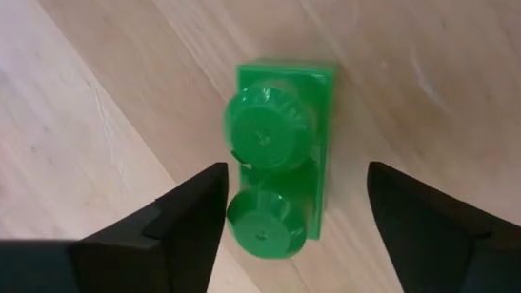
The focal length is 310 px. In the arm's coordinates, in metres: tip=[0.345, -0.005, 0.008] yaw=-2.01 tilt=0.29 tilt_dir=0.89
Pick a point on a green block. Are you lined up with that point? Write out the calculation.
Green block: at (279, 155)
Going straight down, the gripper lands at: (302, 178)
Offset right in the image ≈ -0.002 m
Offset up in the image ≈ 0.017 m
Image right, in the arm's axes = (cos(yaw), sin(yaw)) = (cos(-2.01), sin(-2.01)) = (-0.425, -0.905)
Image up, in the arm's axes = (-sin(yaw), cos(yaw)) = (0.905, -0.425)
Move = offset right × image right + offset up × image up = -0.002 × (-0.425, -0.905) + 0.017 × (0.905, -0.425) = (0.016, -0.005) m
Target = tip + move = (0.345, -0.005) + (0.016, -0.005) = (0.361, -0.010) m
Length of the move = √(0.016² + (-0.005)²) = 0.017 m
Lined up (within 0.02 m)? 0.017 < 0.02, so yes
